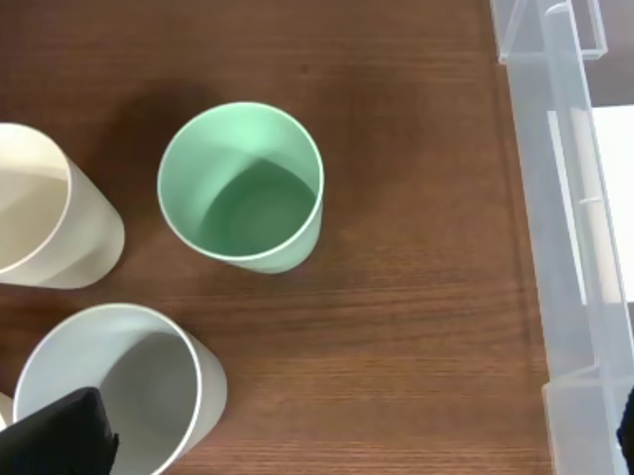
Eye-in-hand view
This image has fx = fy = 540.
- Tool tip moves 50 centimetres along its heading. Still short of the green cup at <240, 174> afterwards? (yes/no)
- no
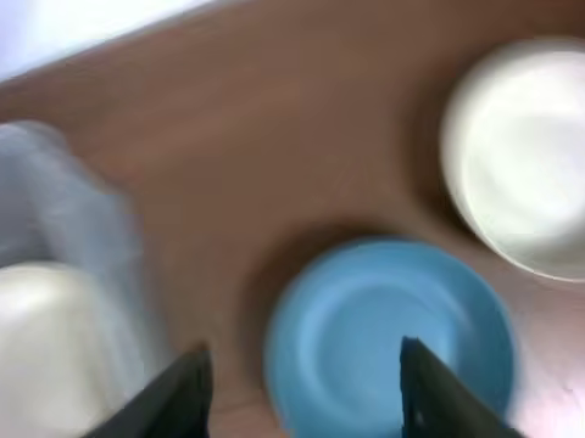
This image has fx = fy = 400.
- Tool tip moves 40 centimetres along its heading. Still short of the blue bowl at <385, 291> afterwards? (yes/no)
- no
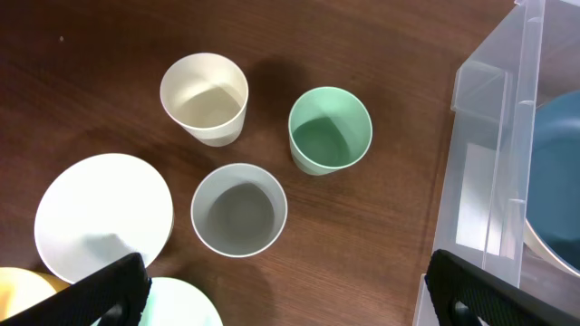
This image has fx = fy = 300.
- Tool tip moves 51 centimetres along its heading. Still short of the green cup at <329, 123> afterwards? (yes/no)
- no
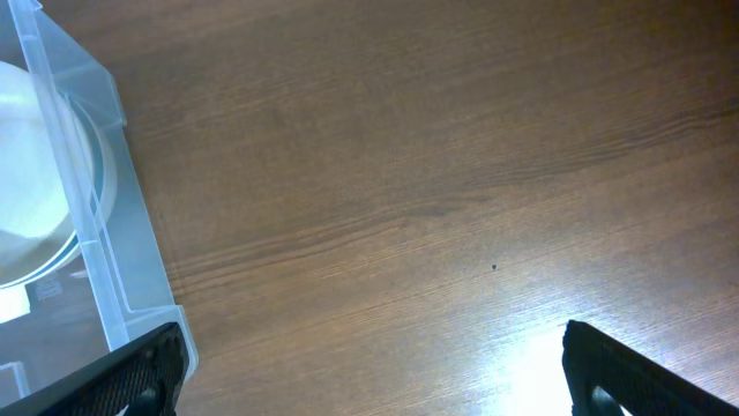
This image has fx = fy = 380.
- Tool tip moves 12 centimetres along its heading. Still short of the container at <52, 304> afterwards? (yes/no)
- yes
